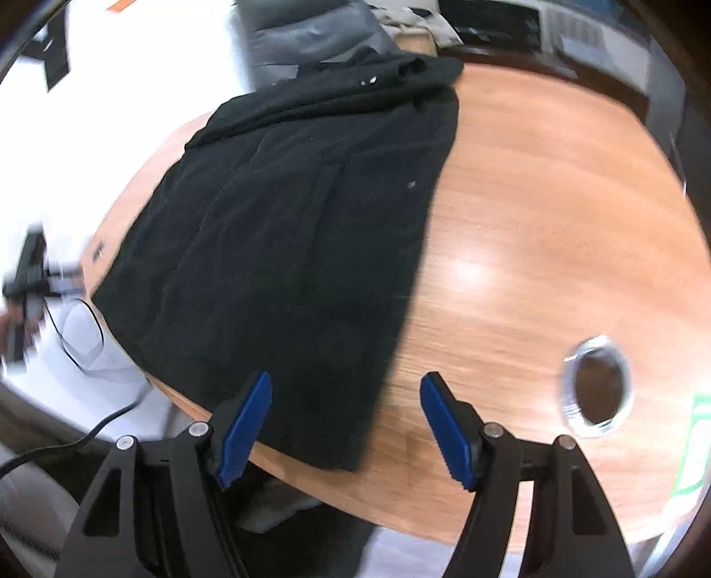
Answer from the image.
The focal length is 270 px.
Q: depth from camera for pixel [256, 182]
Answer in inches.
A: 10.7 in
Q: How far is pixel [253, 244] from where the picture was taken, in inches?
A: 9.3 in
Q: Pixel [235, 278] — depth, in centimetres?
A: 22.7 cm
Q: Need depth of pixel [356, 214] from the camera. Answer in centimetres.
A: 21.1 cm
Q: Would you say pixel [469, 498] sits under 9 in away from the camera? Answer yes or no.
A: yes
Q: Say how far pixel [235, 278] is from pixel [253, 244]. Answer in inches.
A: 1.4 in
